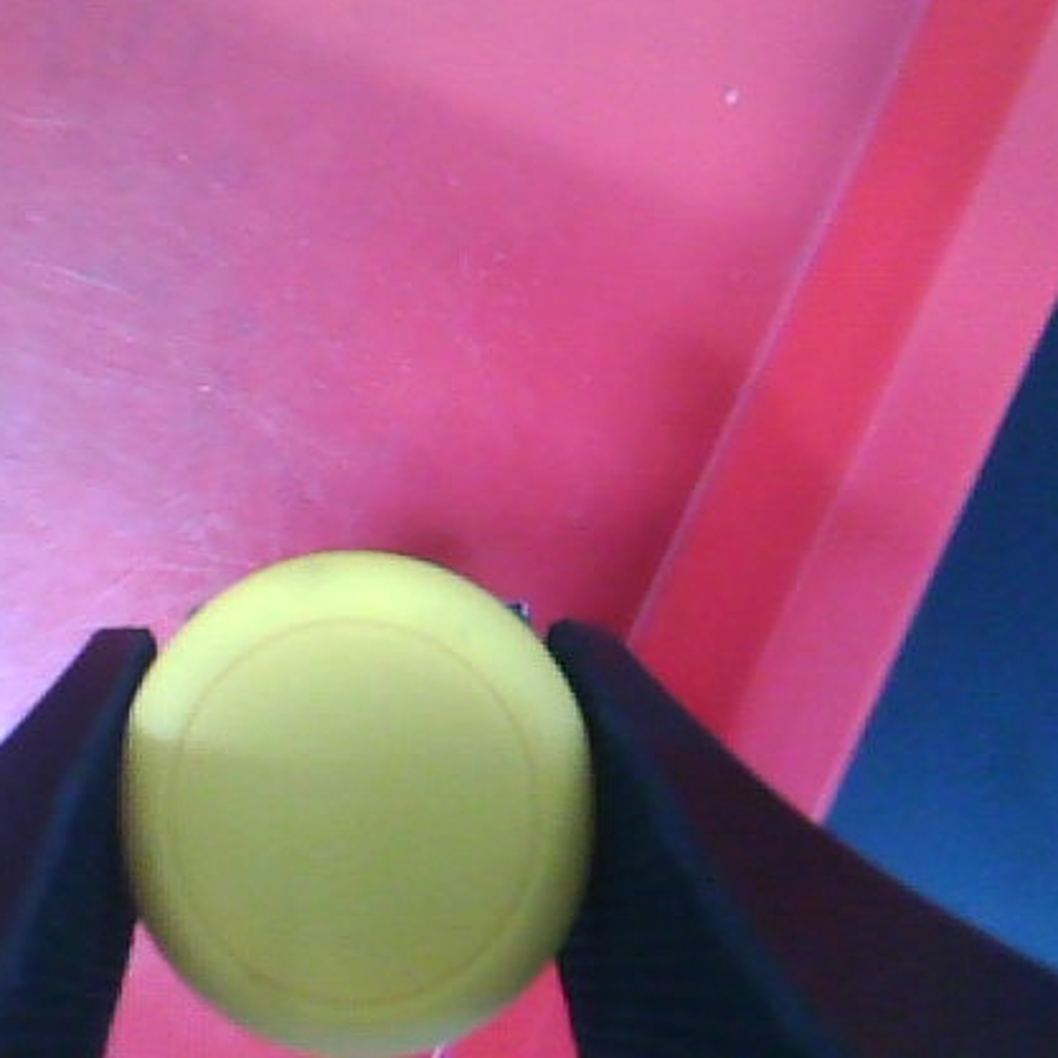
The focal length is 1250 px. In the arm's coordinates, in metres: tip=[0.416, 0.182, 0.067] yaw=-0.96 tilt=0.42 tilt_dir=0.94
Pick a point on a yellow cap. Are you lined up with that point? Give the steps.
Yellow cap: at (359, 785)
Where the gripper would land: (346, 722)
Gap right in the image ≈ 0.004 m
Gap up in the image ≈ 0.000 m
Image right, in the arm's axes = (cos(yaw), sin(yaw)) = (cos(-0.96), sin(-0.96)) = (0.574, -0.819)
Image up, in the arm's axes = (-sin(yaw), cos(yaw)) = (0.819, 0.574)
Move = gap right · image right + gap up · image up = 0.004 · (0.574, -0.819) + 0.000 · (0.819, 0.574) = (0.002, -0.003) m
Goal = tip + move = (0.416, 0.182) + (0.002, -0.003) = (0.418, 0.179) m
Length of the move = √(0.002² + (-0.003)²) = 0.004 m
Lined up (within 0.02 m)? 0.004 < 0.02, so yes
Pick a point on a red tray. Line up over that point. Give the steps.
Red tray: at (64, 234)
Where the gripper would land: (346, 722)
Gap right in the image ≈ -0.057 m
Gap up in the image ≈ 0.060 m
Image right, in the arm's axes = (cos(yaw), sin(yaw)) = (cos(-0.96), sin(-0.96)) = (0.574, -0.819)
Image up, in the arm's axes = (-sin(yaw), cos(yaw)) = (0.819, 0.574)
Move = gap right · image right + gap up · image up = -0.057 · (0.574, -0.819) + 0.060 · (0.819, 0.574) = (0.016, 0.081) m
Goal = tip + move = (0.416, 0.182) + (0.016, 0.081) = (0.432, 0.263) m
Length of the move = √(0.016² + 0.081²) = 0.083 m
Lined up to begin with (within 0.02 m)? 0.083 ≥ 0.02, so no
